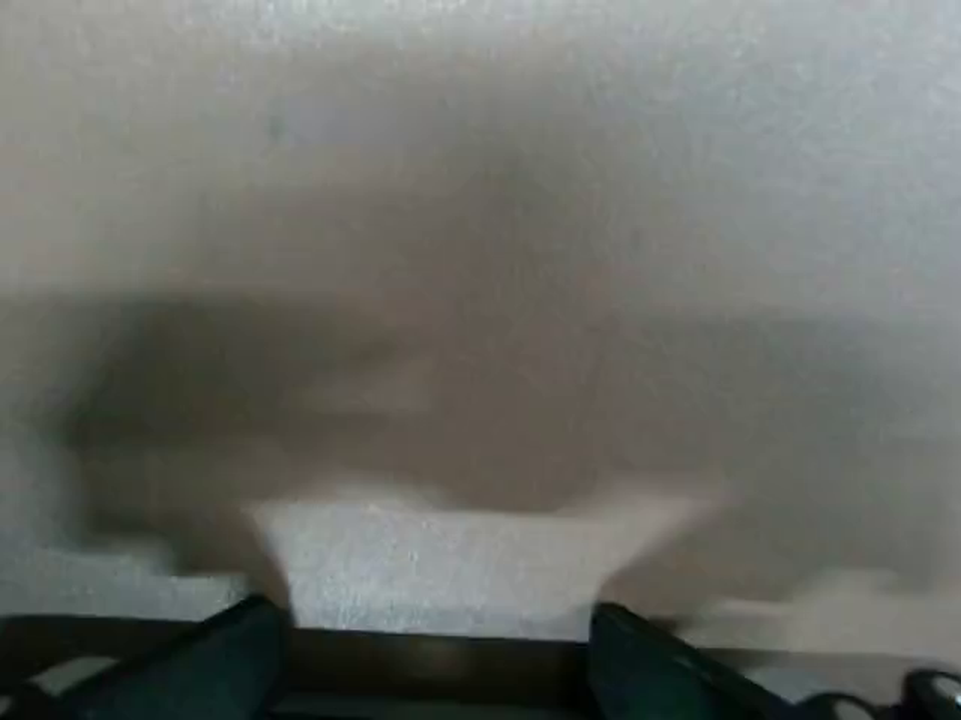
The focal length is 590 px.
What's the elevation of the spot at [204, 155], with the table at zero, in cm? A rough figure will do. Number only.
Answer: 0
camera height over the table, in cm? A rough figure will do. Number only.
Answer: 10
